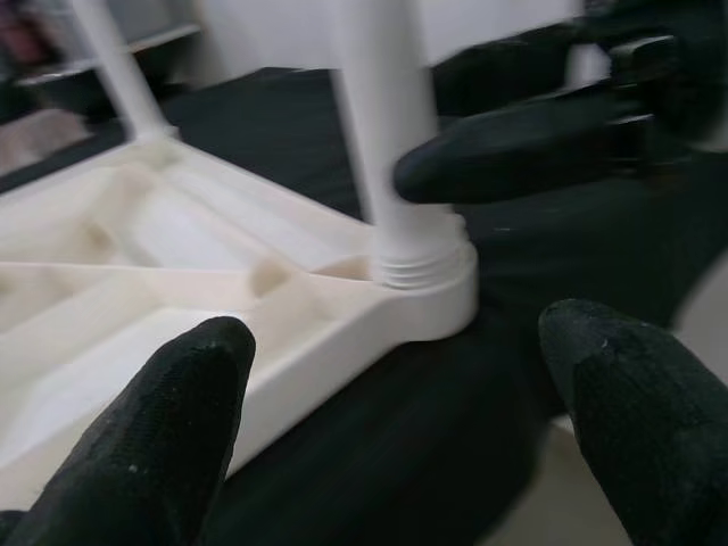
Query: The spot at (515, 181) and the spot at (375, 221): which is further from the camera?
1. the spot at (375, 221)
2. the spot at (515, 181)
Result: 1
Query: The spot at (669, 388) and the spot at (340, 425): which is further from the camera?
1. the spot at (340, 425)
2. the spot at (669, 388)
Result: 1
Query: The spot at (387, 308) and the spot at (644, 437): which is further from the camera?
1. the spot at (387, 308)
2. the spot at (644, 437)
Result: 1
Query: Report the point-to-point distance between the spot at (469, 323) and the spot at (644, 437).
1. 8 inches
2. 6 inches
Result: 1
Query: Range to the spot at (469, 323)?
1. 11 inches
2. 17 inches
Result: 1
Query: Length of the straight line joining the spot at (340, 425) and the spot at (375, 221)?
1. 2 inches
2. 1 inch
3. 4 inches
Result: 3
